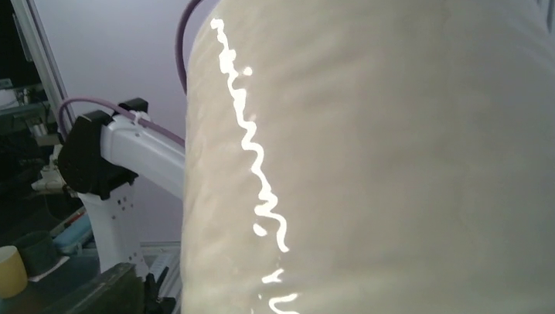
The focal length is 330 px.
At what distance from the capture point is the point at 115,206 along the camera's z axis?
460mm

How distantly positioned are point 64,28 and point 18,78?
8.24 inches

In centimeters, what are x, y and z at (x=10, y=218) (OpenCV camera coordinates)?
(-244.3, 56.2, 289.6)

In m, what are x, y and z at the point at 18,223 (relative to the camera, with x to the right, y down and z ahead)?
(-2.273, 0.581, 2.787)

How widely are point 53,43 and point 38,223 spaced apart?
2.640 m

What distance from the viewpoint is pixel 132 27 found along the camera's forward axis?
2.343 feet

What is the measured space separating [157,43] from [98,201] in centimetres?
41.6

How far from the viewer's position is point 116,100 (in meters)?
0.788

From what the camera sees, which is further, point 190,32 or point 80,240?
point 80,240

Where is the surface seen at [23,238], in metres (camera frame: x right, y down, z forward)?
(-0.665, 0.214, 0.831)

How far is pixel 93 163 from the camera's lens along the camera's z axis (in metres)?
0.398

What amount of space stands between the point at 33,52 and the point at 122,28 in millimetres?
245

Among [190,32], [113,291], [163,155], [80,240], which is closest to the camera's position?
[113,291]

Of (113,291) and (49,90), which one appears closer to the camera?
(113,291)

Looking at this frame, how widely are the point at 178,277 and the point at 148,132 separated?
50.1 centimetres

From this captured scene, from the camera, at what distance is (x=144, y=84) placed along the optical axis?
0.761 meters

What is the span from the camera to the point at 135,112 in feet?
1.352

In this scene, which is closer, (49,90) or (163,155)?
(163,155)

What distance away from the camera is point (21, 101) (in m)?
0.926

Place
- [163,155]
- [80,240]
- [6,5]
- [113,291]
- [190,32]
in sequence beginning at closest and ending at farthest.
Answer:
1. [113,291]
2. [163,155]
3. [190,32]
4. [6,5]
5. [80,240]

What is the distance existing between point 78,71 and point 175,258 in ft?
1.699

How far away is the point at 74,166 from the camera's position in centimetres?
41.2

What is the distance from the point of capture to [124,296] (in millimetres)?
72
